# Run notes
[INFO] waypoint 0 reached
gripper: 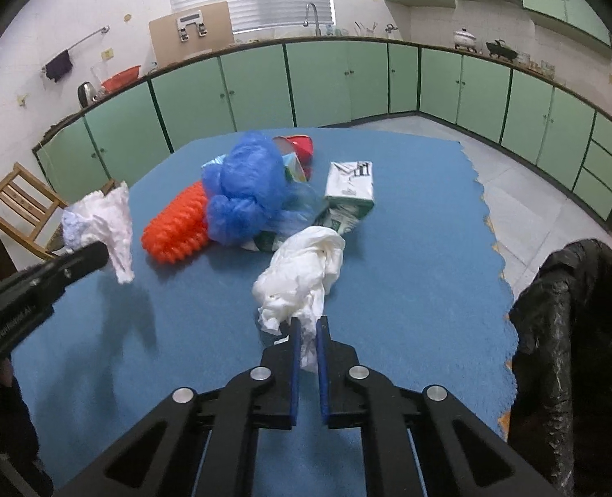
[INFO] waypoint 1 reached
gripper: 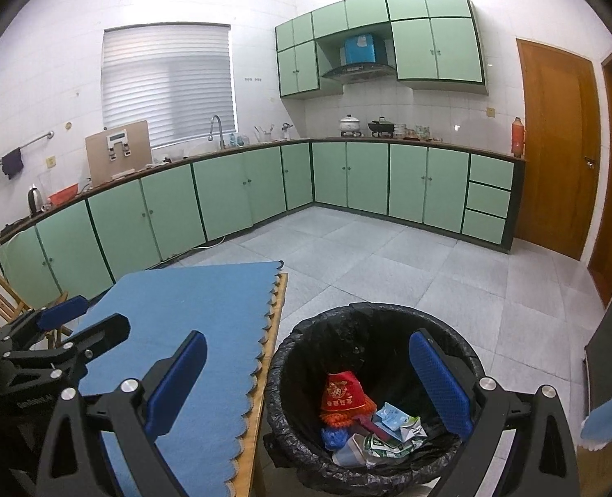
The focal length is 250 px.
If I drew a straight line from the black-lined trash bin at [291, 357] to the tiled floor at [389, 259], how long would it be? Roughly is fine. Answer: approximately 57 inches
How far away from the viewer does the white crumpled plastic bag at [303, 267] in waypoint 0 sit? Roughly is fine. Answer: approximately 6 inches
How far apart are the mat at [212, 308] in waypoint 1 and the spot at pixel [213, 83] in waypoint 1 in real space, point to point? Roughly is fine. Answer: approximately 101 inches
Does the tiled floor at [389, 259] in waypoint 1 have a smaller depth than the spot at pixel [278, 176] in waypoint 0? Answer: no
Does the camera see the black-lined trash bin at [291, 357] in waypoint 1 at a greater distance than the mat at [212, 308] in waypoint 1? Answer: no
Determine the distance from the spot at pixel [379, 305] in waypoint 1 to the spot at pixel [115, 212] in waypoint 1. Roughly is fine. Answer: approximately 70 inches
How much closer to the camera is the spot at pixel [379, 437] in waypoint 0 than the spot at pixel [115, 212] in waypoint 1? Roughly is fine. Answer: 53 inches
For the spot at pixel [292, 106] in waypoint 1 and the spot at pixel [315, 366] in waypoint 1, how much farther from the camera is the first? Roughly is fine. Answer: approximately 99 inches
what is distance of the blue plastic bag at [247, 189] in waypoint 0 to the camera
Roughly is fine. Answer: approximately 7 inches
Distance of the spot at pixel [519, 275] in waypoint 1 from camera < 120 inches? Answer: yes
